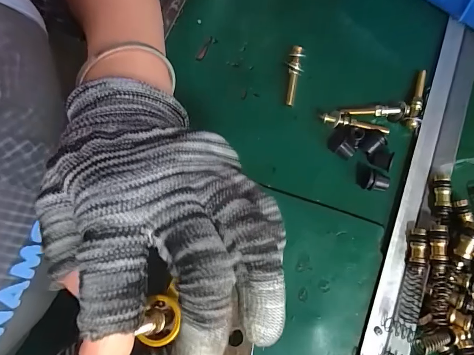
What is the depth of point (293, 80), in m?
0.318
